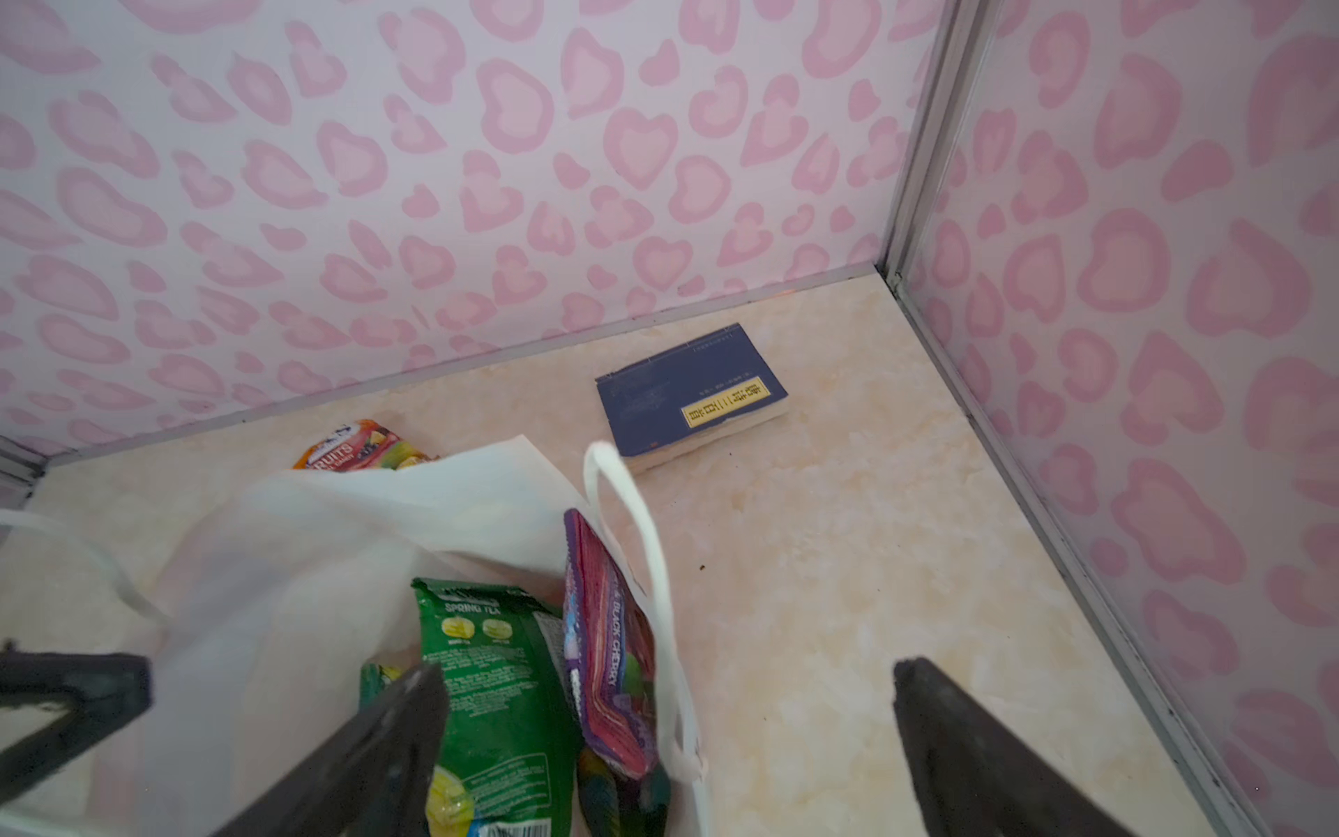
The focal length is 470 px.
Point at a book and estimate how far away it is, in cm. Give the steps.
Position in the image: (699, 390)
Endpoints: (611, 428), (767, 365)
Size in the image = √((767 - 611)² + (428 - 365)²) = 168 px
True size ≈ 18.3 cm
Depth = focal length × true size / size in the image = 470 × 18.3 / 168 = 51.2 cm
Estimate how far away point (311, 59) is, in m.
0.38
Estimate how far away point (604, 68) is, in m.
0.41
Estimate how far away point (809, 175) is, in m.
0.52
